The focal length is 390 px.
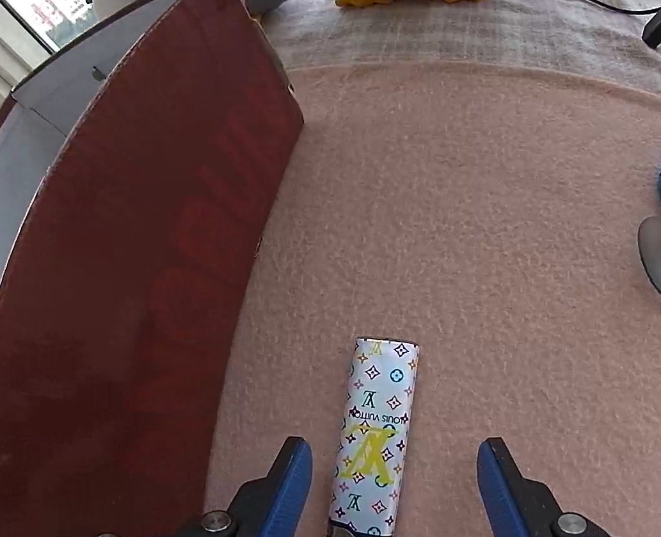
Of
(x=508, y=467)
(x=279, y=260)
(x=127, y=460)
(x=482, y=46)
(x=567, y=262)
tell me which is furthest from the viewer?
(x=482, y=46)

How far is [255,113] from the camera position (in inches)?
6.26

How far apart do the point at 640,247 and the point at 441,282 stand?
7.9 centimetres

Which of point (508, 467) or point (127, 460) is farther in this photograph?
point (127, 460)

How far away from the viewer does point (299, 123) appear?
0.20 m

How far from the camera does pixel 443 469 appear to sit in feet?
0.38

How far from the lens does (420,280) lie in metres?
0.15

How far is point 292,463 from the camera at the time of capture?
9.5cm

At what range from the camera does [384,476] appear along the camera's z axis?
0.373 ft

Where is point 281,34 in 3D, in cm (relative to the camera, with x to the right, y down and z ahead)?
(-4.3, -17.9, 26.1)

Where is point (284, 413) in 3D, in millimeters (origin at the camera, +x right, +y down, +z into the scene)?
(-19, 55, 143)

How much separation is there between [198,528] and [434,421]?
8.8 cm

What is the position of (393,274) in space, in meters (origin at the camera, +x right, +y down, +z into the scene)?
(0.024, 0.002, 0.152)

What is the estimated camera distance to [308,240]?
0.17 meters

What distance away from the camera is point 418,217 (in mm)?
159

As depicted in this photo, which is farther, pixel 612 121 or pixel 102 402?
pixel 612 121

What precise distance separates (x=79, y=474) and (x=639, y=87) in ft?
1.00

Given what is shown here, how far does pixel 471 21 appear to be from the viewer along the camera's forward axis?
211 millimetres

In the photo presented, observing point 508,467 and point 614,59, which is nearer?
point 508,467

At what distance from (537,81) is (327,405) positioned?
19.1 cm

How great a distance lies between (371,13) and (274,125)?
0.476 feet

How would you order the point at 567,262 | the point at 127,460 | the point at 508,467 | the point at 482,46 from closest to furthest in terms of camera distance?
the point at 508,467 → the point at 127,460 → the point at 567,262 → the point at 482,46

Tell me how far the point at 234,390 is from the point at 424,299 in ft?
0.28
